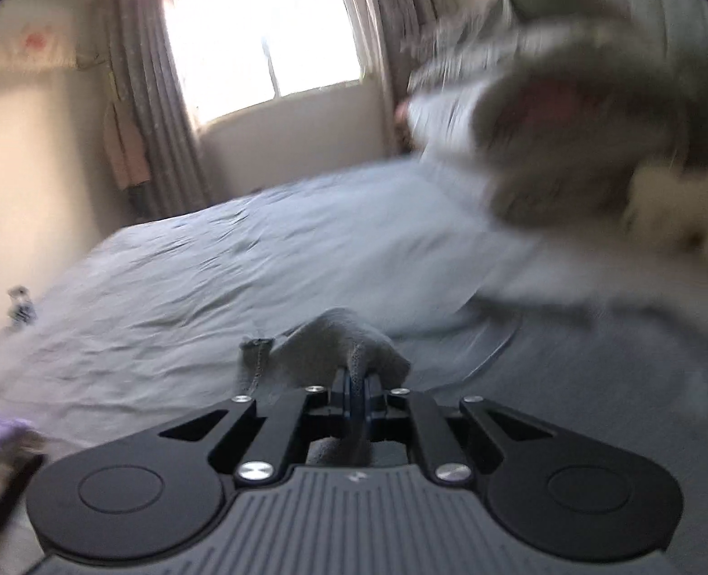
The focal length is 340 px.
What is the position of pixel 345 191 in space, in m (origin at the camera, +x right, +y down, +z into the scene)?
(-0.024, -0.269, 0.918)

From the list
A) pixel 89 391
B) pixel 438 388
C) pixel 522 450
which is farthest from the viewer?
pixel 89 391

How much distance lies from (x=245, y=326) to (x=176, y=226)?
3.469 feet

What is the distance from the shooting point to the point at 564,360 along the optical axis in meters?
0.208

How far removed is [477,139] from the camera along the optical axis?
0.444 meters

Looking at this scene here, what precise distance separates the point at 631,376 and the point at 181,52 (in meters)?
2.931

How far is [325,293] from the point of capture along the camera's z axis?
40.2cm

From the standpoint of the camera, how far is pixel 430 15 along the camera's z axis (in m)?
1.645

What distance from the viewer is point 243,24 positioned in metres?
1.824

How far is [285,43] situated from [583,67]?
2.307 metres

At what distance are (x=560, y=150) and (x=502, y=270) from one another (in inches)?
10.28

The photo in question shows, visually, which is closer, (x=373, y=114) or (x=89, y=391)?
(x=89, y=391)

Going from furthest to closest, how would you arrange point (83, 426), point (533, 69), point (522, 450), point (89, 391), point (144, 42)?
point (144, 42)
point (533, 69)
point (89, 391)
point (83, 426)
point (522, 450)

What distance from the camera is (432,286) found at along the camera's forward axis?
1.158ft

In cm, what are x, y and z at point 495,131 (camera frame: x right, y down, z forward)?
(21.1, -23.4, 43.5)

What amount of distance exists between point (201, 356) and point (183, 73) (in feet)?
8.352

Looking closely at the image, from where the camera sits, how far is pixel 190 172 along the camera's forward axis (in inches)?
83.21

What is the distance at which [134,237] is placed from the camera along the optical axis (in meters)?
1.271

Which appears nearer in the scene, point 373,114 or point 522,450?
point 522,450

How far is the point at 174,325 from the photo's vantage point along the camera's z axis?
42.3 cm

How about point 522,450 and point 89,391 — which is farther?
point 89,391

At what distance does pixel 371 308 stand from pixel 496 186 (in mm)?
287

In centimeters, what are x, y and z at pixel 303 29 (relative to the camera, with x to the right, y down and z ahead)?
(-36.2, -185.7, 188.2)
